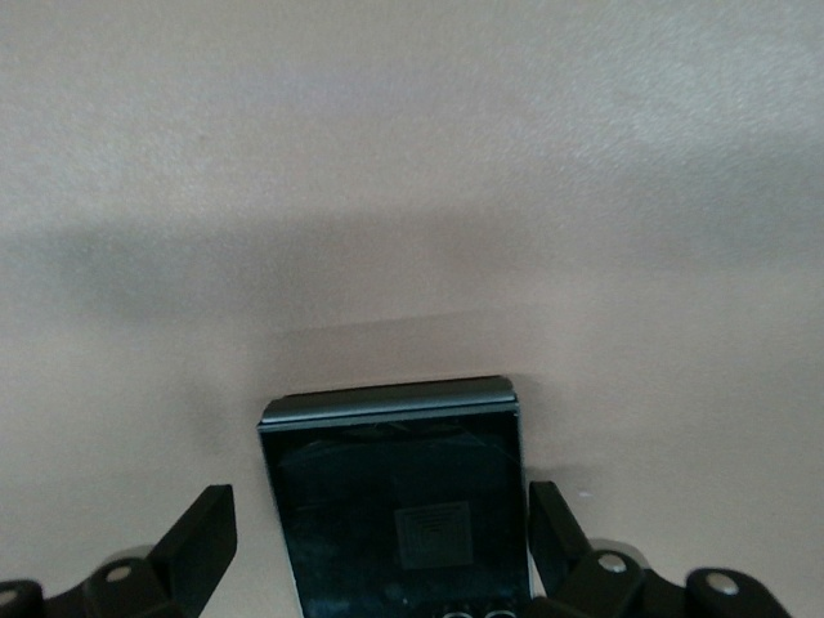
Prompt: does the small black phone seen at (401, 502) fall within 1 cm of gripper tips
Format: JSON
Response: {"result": false}

